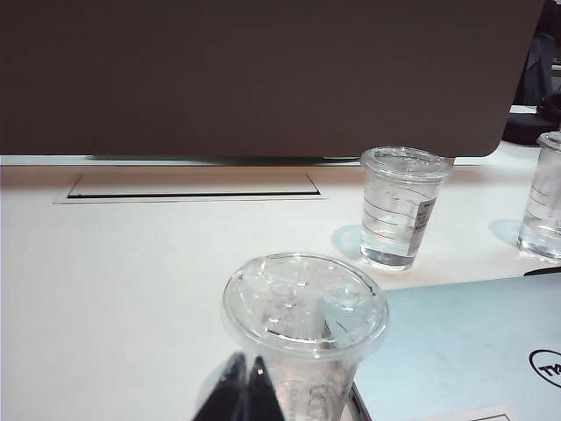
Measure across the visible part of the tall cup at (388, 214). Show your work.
Physical size ~ 14.3 cm
Endpoints: (372, 264), (411, 148)
Size in pixels = sqrt((411 - 372)**2 + (264 - 148)**2) = 122 px
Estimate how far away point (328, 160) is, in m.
0.804
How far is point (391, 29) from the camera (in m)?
0.659
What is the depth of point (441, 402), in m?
0.273
